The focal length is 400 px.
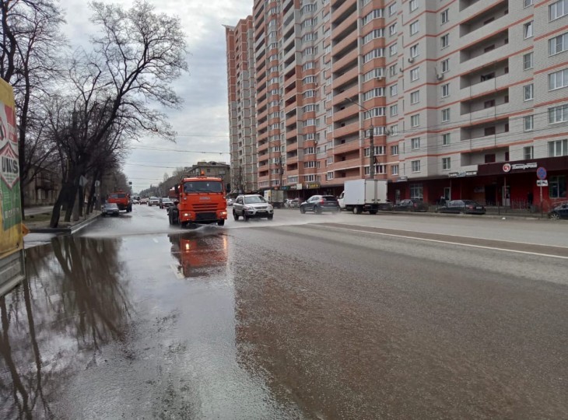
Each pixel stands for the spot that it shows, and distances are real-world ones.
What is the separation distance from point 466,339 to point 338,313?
1.63 meters

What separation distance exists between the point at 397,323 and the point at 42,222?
99.3ft

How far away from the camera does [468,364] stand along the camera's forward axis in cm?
371

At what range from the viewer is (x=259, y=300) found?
20.1ft

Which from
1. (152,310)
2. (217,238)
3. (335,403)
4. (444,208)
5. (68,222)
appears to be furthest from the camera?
(444,208)

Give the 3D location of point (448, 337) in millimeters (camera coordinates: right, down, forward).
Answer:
(1783, 1387, 4375)

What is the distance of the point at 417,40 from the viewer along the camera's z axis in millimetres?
45125

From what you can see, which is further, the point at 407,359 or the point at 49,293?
the point at 49,293

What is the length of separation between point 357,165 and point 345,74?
1426 centimetres

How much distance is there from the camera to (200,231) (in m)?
18.9

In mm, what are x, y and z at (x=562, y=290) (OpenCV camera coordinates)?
(4246, 1229, 6164)

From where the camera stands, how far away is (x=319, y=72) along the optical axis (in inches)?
2815

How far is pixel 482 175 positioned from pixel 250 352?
3724cm

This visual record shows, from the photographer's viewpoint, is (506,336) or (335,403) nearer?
(335,403)

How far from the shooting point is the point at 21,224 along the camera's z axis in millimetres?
6043

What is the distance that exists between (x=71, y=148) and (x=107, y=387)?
28.5 m

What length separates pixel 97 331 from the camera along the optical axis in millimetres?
5055

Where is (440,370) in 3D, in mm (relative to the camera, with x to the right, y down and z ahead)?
(1404, 1439, 3617)

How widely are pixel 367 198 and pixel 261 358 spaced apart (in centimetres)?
3077

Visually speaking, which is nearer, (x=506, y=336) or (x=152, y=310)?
(x=506, y=336)

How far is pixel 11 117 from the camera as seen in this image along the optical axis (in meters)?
5.52

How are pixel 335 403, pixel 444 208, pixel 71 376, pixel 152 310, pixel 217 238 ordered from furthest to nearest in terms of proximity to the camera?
pixel 444 208 > pixel 217 238 > pixel 152 310 > pixel 71 376 > pixel 335 403

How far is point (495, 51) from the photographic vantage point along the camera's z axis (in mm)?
36812
